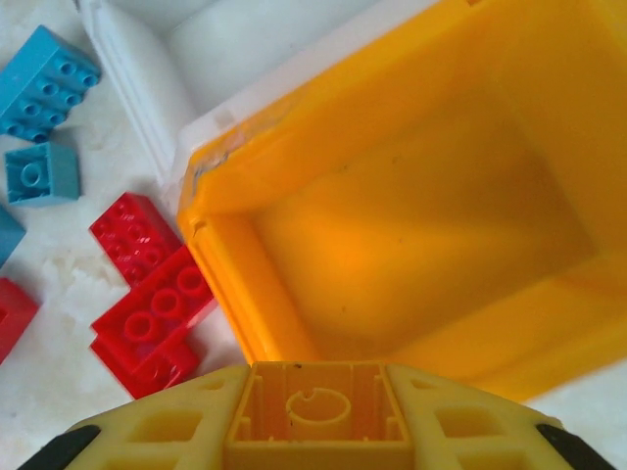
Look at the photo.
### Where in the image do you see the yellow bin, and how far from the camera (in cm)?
<230, 274>, 16.9 centimeters

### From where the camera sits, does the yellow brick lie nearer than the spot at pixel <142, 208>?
yes

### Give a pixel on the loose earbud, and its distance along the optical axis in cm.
not in frame

